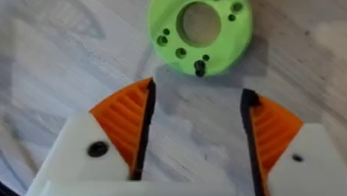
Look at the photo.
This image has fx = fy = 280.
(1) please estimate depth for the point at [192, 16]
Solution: Close to 241 millimeters.
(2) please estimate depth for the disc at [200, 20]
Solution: Close to 240 millimeters.
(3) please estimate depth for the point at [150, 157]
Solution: Close to 303 millimeters.
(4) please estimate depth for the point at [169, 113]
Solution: Close to 279 millimeters.
